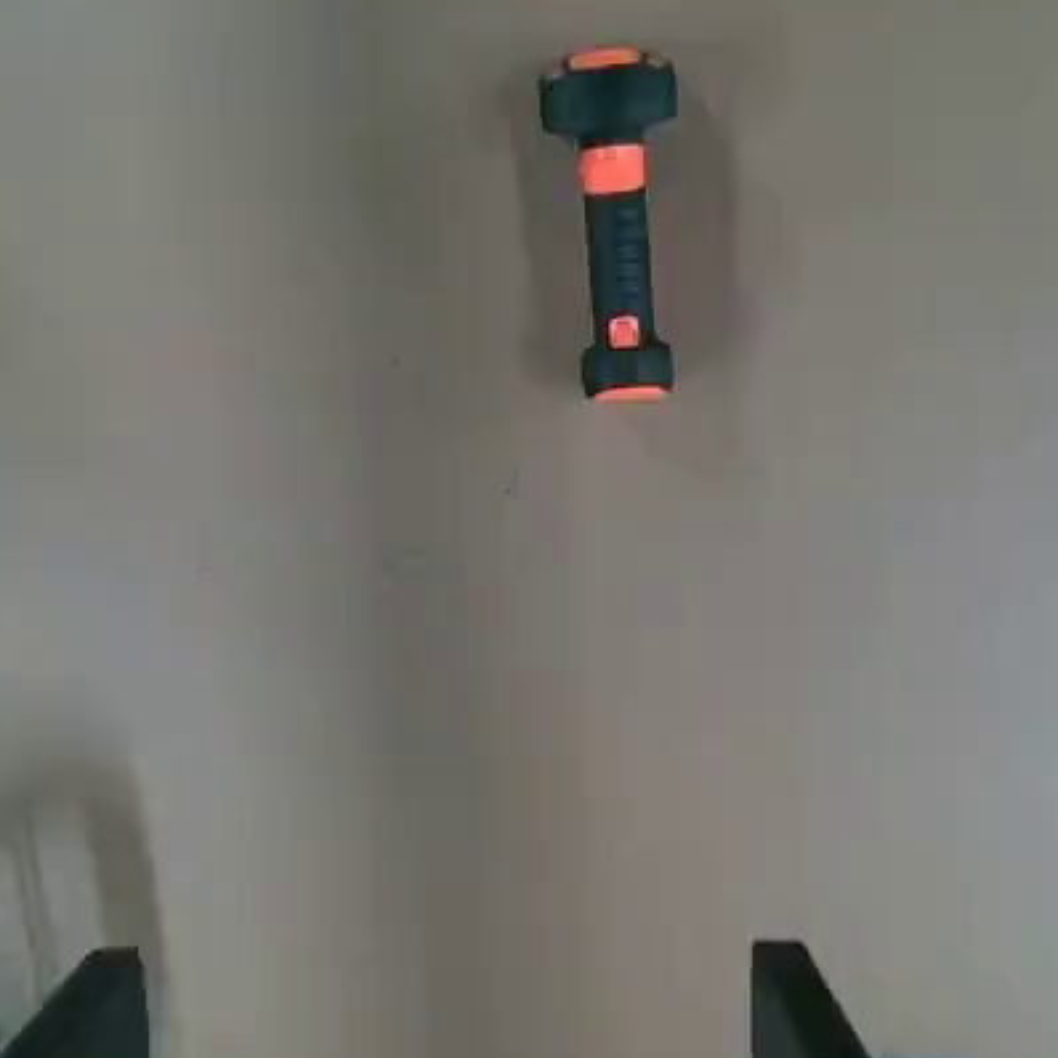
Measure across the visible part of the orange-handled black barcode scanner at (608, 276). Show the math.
Real size ≈ 16.7 cm
Edge pixels: (608, 49), (608, 400)
Size in the image = 400 − 49 = 351 px
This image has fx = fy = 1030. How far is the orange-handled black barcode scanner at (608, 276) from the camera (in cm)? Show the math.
Depth = focal length × real size ÷ size in the image = 1030 × 16.7 ÷ 351 = 49.0 cm
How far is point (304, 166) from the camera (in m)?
0.59
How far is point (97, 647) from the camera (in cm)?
65.8
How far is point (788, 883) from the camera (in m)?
0.63
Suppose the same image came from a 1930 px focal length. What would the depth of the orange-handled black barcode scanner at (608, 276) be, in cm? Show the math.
Depth = focal length × real size ÷ size in the image = 1930 × 16.7 ÷ 351 = 91.8 cm
